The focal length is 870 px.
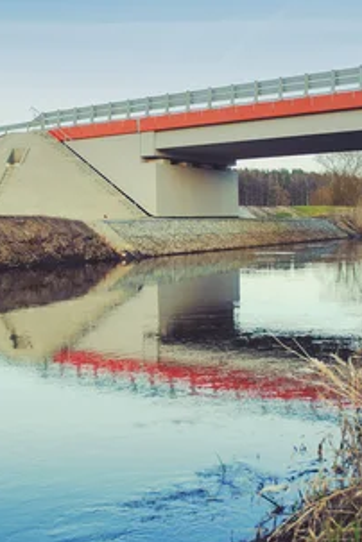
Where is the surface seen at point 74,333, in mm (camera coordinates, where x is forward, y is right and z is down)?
(16407, -1988, 1158)

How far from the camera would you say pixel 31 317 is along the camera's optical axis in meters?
19.1

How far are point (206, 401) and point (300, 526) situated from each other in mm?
4853

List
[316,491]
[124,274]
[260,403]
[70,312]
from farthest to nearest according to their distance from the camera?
[124,274], [70,312], [260,403], [316,491]

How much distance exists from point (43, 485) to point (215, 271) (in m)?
26.1

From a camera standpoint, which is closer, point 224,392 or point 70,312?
point 224,392

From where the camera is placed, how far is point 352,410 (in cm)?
975

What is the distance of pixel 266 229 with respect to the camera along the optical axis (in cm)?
5749

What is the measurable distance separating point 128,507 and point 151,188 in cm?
4391

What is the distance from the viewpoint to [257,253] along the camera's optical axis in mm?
47234

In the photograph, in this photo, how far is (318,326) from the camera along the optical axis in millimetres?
17110

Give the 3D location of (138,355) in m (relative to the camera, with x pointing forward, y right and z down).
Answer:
(13.97, -0.67, 1.33)

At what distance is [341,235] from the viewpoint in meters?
70.9

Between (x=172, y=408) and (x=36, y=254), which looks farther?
(x=36, y=254)

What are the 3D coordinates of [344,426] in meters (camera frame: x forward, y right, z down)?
(6.05, 1.12, 1.06)

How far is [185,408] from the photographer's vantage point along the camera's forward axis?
10.2m

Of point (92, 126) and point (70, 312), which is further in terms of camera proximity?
point (92, 126)

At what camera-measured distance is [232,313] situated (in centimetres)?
1939

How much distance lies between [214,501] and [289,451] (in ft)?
4.78

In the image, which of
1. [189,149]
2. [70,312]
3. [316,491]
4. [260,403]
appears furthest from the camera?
[189,149]

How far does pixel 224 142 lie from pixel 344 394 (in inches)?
1615

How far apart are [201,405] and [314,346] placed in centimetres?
467

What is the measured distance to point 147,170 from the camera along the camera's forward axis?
50.3 m
